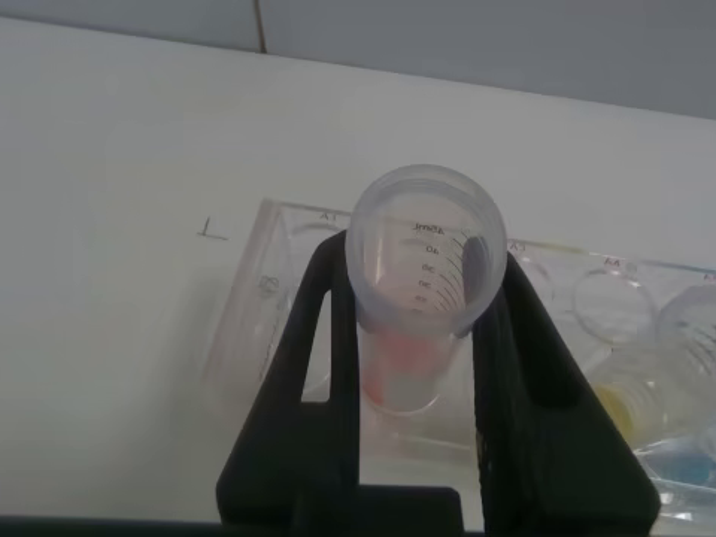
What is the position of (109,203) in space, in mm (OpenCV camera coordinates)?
(-141, -37, 278)

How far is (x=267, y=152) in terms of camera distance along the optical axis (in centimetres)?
29.7

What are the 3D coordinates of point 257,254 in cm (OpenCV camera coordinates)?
(-5.4, -0.8, 26.2)

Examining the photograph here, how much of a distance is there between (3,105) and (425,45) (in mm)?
276

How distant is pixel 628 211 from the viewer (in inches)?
11.16

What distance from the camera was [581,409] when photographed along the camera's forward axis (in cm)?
7.4

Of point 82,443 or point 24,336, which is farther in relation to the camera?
point 24,336

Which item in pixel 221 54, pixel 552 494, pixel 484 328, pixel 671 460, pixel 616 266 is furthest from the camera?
pixel 221 54

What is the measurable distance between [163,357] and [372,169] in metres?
0.16

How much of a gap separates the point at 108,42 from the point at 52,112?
0.07m

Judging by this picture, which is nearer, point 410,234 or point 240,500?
point 240,500

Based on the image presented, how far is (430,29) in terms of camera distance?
0.30 meters

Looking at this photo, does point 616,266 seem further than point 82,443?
Yes

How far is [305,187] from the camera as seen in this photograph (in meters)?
0.28

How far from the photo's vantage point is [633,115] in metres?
0.33

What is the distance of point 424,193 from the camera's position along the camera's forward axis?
0.10 meters

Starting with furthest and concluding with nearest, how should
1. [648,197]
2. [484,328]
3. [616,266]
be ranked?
[648,197]
[616,266]
[484,328]

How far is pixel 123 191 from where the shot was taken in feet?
0.93

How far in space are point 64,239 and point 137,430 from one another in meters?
0.12

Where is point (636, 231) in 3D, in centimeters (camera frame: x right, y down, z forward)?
(16.2, -2.1, 27.6)

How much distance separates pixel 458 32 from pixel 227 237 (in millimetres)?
192

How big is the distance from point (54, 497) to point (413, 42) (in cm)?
31.1

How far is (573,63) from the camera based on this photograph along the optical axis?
30.9cm
